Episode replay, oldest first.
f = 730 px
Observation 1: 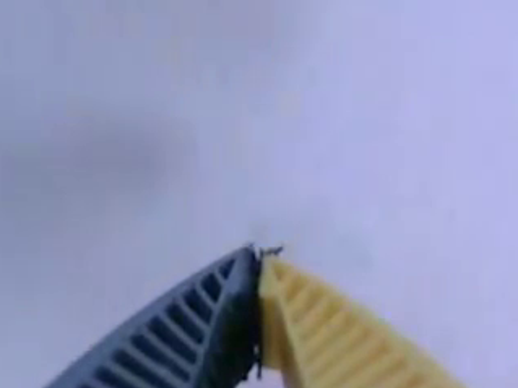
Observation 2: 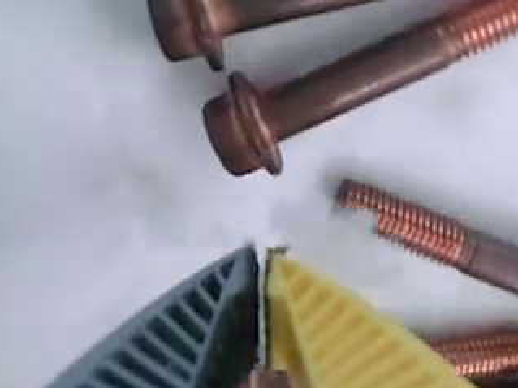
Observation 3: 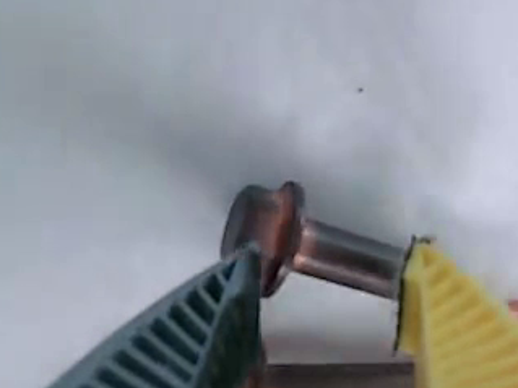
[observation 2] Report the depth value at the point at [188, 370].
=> Approx. 10 cm
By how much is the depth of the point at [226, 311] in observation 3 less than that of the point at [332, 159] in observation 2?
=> 4 cm
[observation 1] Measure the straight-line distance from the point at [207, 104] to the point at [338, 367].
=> Approx. 8 cm
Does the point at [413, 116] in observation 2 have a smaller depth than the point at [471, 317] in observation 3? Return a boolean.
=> False
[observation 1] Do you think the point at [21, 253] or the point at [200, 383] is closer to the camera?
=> The point at [200, 383]
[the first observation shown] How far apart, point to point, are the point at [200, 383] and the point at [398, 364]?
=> Approx. 3 cm
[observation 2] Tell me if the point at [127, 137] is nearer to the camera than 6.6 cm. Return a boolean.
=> False
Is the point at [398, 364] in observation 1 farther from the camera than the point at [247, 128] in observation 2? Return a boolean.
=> False
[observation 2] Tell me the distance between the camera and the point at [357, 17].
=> Approx. 14 cm
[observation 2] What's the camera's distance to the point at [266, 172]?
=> Approx. 15 cm
